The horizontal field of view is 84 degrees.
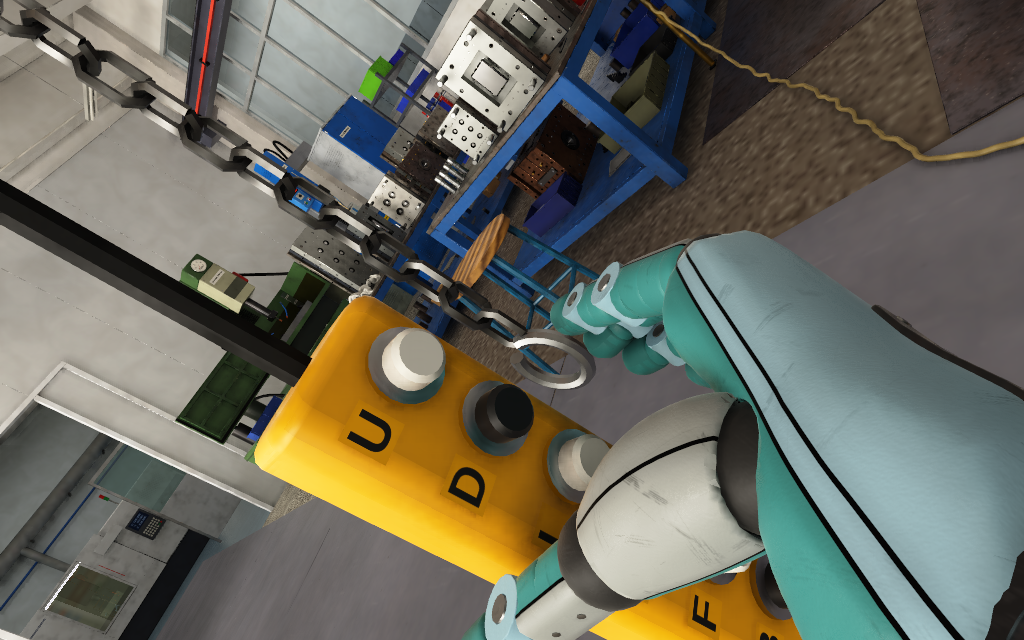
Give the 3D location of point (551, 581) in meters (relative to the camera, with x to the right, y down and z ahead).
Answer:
(0.009, 0.058, 0.128)

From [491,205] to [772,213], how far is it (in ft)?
10.149

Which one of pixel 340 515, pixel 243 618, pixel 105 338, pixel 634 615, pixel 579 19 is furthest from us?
pixel 105 338

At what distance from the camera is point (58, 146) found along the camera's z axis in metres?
6.661

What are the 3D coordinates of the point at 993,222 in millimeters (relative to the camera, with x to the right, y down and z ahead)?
(737, -149, 877)

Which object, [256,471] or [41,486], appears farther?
[41,486]

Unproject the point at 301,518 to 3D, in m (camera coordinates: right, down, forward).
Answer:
(-1.657, 1.562, 4.514)

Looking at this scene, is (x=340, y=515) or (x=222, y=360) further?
(x=222, y=360)

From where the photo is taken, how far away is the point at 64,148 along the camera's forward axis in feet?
21.940

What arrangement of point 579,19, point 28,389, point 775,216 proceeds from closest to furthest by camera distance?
1. point 775,216
2. point 579,19
3. point 28,389

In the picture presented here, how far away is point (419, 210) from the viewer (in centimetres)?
385.2

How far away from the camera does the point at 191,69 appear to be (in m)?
6.502

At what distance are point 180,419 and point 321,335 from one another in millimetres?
1414

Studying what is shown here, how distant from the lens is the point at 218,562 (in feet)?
26.957

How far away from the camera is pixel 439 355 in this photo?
177mm

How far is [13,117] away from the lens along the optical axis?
6.317m

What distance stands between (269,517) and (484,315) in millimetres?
6601

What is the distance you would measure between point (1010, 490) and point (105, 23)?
9.148 meters

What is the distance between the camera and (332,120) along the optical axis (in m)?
5.811

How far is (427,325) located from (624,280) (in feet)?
11.848

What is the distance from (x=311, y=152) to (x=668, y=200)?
16.384ft

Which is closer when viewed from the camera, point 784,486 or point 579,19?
point 784,486

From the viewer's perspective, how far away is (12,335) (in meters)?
5.736
